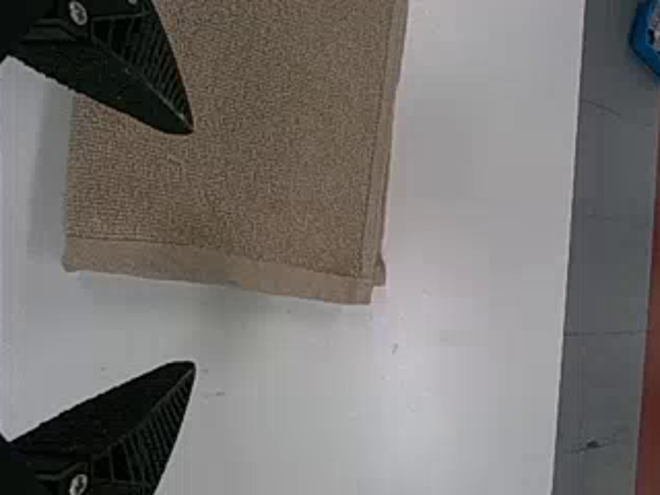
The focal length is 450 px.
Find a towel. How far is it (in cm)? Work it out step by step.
Position in the image: (242, 205)
Opposite edges: (74, 126), (390, 153)
Size in the image = √((390 - 74)² + (153 - 126)²) = 317 px
True size ≈ 16.5 cm
Distance from the camera = focal length · true size / size in the image = 450 · 16.5 / 317 = 23.4 cm
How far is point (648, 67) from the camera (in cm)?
178.0
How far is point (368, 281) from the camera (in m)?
0.268
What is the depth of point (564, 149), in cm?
36.1
